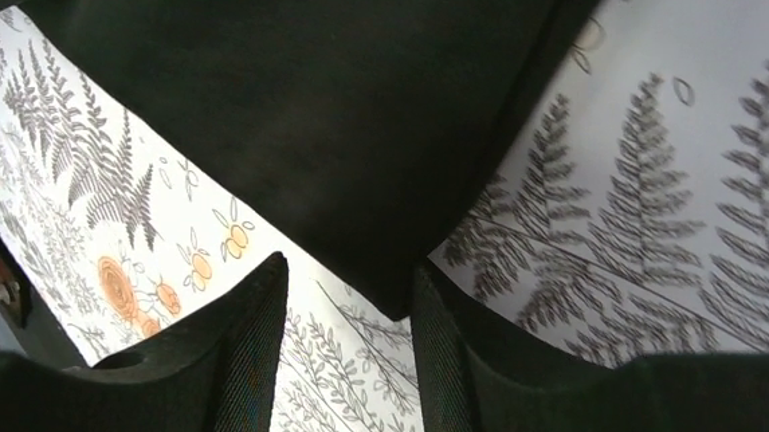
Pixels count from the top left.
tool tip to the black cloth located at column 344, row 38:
0.061 meters.
